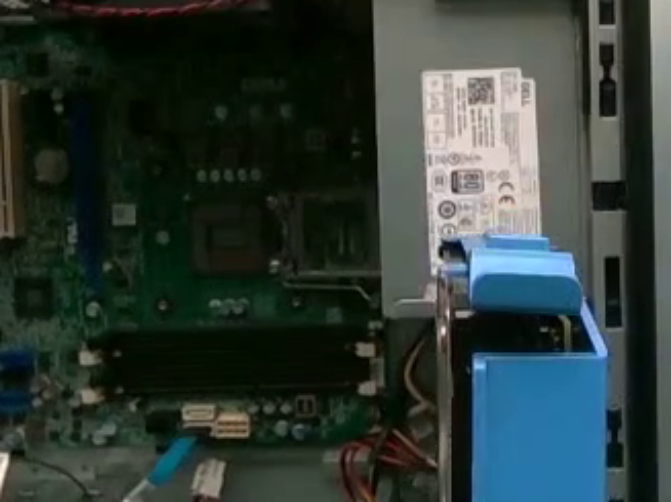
The vector from the spot at pixel x=232, y=433 to the green motherboard near x=206, y=222 has a length of 11.6 cm.
The distance from the camera to the disk near x=528, y=406 is 11.4 cm.
In camera coordinates, the green motherboard near x=206, y=222 has a depth of 45.9 cm.
